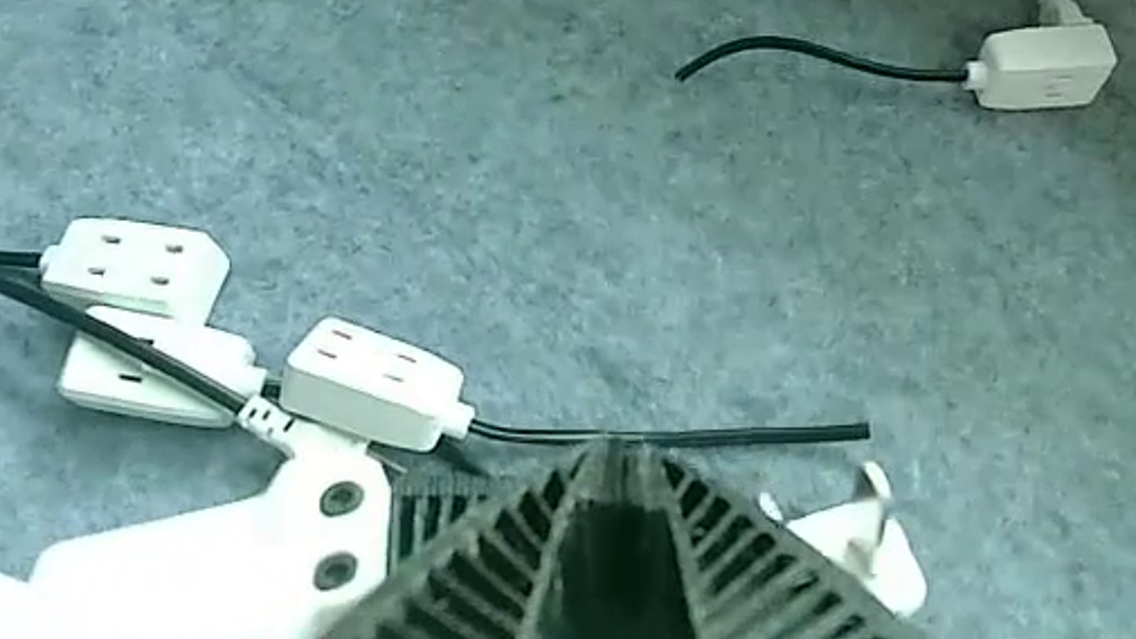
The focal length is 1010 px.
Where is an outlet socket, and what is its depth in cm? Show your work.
Location: (372, 383)
Edge pixels: (288, 355), (470, 423)
Span in pixels = sqrt((470 - 288)^2 + (423 - 355)^2) = 194 px
Physical span ≈ 5.5 cm
Distance from the camera = focal length * physical span / span in pixels = 1010 * 5.5 / 194 = 28.6 cm
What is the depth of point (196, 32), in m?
0.38
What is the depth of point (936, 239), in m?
0.38
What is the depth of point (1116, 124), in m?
0.41
